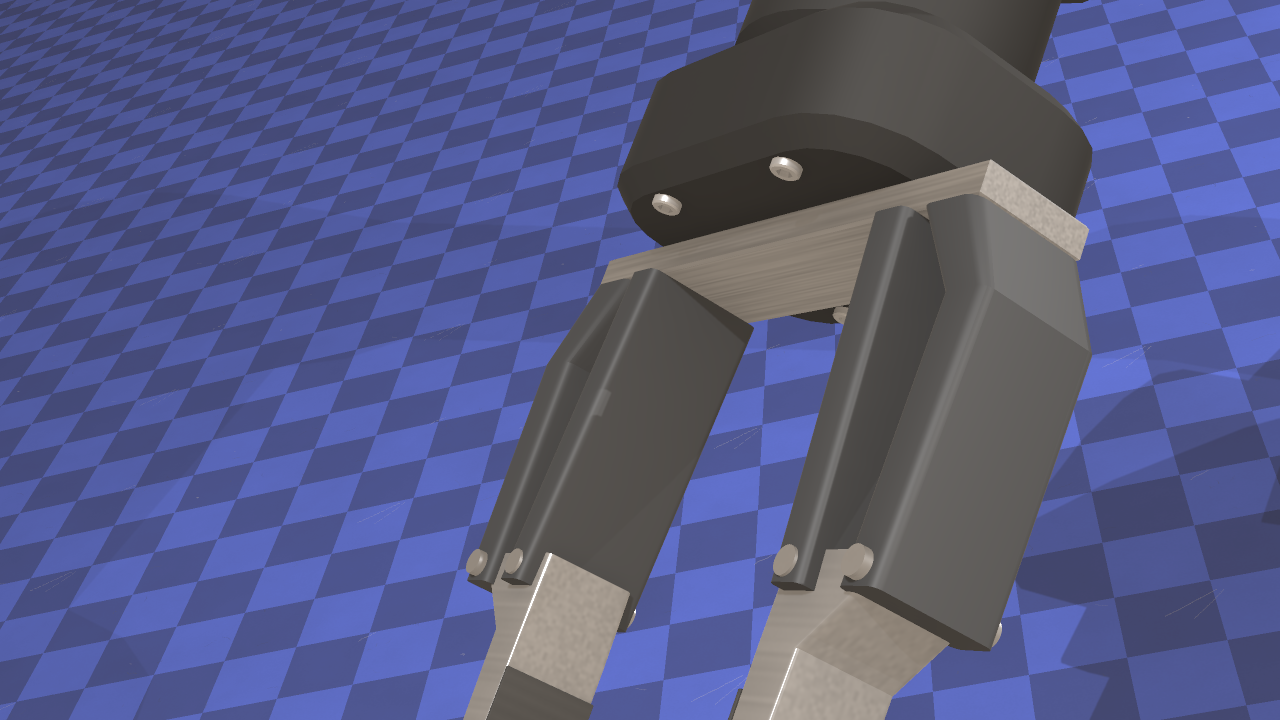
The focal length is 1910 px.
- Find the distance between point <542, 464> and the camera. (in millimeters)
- 341 mm
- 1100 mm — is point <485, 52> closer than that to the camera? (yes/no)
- No
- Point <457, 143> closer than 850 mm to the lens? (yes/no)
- No
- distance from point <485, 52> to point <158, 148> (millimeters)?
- 268 mm
